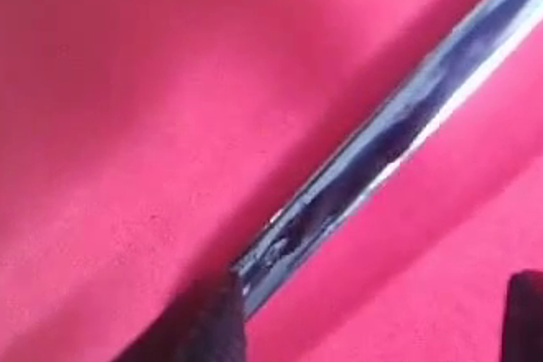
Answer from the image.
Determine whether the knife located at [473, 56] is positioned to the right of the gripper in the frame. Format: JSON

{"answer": true}

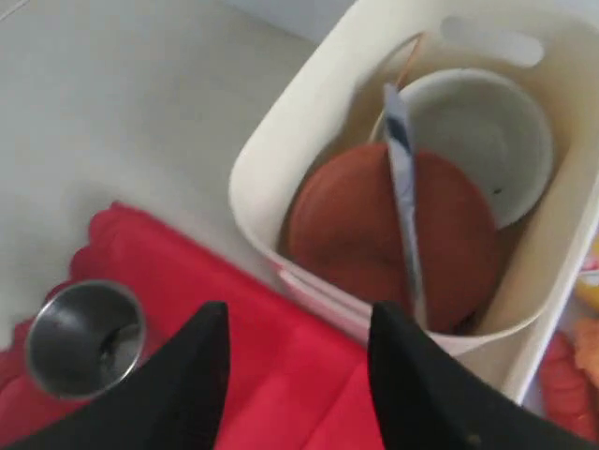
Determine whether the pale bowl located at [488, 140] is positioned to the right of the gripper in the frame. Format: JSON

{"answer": true}

